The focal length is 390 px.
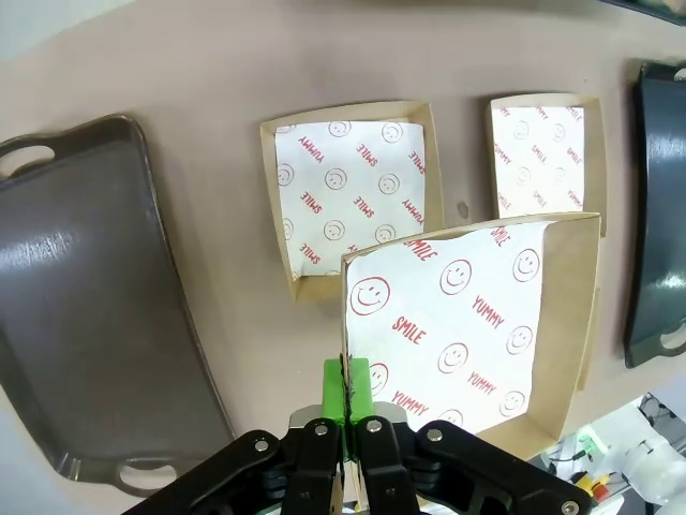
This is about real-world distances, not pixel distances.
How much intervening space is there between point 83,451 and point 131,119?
405 millimetres

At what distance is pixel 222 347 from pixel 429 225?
0.723 feet

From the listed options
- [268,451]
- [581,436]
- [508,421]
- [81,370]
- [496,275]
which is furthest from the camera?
[581,436]

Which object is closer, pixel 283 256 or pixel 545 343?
pixel 545 343

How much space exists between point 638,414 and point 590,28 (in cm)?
75.0

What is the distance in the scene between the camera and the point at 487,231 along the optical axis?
157 mm

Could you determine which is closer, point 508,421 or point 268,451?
point 268,451

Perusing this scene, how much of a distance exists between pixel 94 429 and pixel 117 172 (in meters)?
0.302

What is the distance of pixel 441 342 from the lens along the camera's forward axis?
0.161m

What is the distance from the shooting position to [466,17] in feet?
0.928

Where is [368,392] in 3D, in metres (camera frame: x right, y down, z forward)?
(0.008, 0.043, 0.123)

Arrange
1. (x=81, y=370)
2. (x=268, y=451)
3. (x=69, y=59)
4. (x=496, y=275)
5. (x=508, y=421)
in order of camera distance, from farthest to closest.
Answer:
(x=81, y=370)
(x=69, y=59)
(x=508, y=421)
(x=496, y=275)
(x=268, y=451)

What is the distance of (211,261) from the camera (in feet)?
1.066

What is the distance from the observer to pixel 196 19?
260mm

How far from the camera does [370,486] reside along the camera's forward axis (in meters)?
0.079

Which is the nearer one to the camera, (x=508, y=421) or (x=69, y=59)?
(x=508, y=421)

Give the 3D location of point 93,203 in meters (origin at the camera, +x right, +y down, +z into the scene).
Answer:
(-0.221, -0.052, 0.293)

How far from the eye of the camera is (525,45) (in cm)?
29.4

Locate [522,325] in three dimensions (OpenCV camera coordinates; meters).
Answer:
(0.087, 0.030, 0.173)

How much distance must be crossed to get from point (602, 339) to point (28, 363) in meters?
0.697

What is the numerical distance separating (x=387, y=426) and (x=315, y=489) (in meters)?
0.030

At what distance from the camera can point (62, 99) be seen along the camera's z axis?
0.262m

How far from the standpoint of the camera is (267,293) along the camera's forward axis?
34.0cm
